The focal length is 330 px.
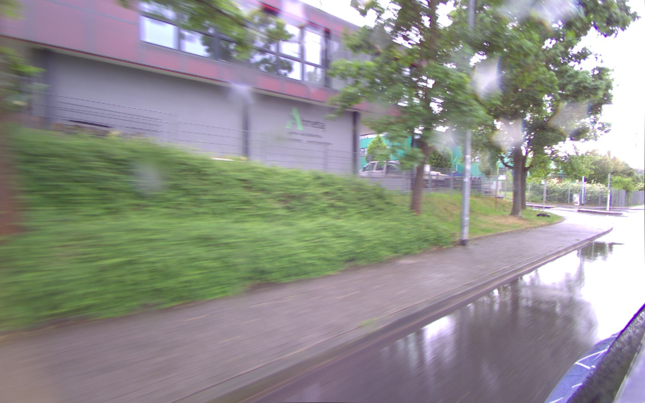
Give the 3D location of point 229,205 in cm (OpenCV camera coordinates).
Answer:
(-166, 15, 620)

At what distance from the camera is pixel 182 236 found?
4522 mm

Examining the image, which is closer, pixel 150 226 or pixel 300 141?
pixel 150 226

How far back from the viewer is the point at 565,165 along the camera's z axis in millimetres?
19712

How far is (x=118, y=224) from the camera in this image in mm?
4572

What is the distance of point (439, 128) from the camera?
24.6 ft

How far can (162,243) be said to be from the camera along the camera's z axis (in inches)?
167

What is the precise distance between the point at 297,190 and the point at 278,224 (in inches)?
58.0

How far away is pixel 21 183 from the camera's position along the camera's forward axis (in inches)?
171

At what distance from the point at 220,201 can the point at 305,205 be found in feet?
6.93

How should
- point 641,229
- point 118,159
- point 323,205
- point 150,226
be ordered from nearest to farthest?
point 150,226, point 118,159, point 323,205, point 641,229

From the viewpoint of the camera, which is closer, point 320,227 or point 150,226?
point 150,226

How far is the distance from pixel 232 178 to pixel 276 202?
100cm

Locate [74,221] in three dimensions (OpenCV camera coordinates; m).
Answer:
(-3.12, 0.29, 4.26)

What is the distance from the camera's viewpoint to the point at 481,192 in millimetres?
20673

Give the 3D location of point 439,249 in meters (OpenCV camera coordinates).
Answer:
(2.95, 1.21, 8.09)

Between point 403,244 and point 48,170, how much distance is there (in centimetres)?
643

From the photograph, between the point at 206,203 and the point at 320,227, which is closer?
the point at 206,203

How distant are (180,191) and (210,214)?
2.52 ft

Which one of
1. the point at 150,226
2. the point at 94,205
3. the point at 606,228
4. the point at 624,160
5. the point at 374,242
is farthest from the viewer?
the point at 624,160

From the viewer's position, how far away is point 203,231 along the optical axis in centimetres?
472

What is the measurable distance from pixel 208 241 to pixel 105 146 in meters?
2.82

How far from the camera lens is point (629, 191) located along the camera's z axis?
43.5 meters
